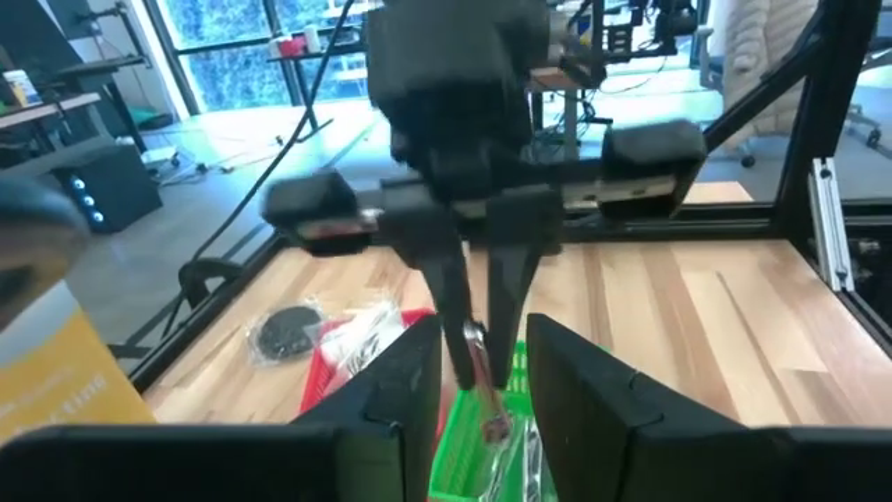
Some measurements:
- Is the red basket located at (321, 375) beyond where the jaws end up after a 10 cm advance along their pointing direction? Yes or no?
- Yes
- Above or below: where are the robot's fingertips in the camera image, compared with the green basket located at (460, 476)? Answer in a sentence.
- The robot's fingertips appear above the green basket located at (460, 476) in the camera image.
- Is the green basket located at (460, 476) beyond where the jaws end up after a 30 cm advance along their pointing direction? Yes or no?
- No
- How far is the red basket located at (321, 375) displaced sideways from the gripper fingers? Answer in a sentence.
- In the left-right direction, the red basket located at (321, 375) is displaced from the claw by 12.6 cm to the left.
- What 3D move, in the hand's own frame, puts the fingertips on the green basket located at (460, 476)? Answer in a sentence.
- In the end effector's frame, the offset from the fingertips to the green basket located at (460, 476) is 0.2 cm to the left, 21.2 cm down and 16.1 cm forward.
